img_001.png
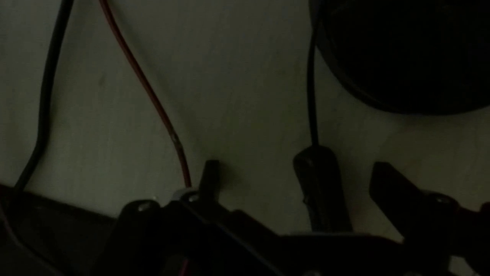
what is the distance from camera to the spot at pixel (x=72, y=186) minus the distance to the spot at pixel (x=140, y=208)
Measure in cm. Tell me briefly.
About 5.4 centimetres.
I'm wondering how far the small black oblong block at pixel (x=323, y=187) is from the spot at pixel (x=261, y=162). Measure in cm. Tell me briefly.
Best guess: 3.5 centimetres.
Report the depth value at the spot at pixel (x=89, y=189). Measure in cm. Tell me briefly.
Approximately 15.7 centimetres.
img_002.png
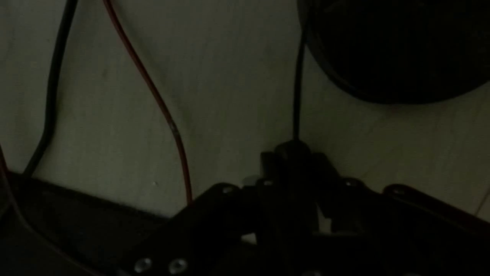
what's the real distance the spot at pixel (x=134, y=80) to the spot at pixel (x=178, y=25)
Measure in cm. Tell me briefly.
I'd say 3.7 centimetres.
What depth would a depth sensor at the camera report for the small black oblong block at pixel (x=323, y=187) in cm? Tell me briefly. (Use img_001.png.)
About 13.8 centimetres from the camera.
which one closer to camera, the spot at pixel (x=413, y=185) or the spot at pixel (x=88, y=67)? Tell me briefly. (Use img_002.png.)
That's the spot at pixel (x=88, y=67).
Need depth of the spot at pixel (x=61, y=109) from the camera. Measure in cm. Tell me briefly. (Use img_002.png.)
It's 15.6 centimetres away.
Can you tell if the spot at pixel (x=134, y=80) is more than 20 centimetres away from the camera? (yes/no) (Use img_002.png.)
No.
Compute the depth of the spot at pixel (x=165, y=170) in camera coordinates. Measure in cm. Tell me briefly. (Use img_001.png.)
15.4 centimetres from the camera.
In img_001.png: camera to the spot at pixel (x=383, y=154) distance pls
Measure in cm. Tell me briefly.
It's roughly 15.4 centimetres from the lens.
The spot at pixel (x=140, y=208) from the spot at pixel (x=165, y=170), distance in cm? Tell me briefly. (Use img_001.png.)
Estimated: 5.2 centimetres.
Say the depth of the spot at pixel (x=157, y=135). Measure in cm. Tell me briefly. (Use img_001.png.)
It's about 14.9 centimetres away.
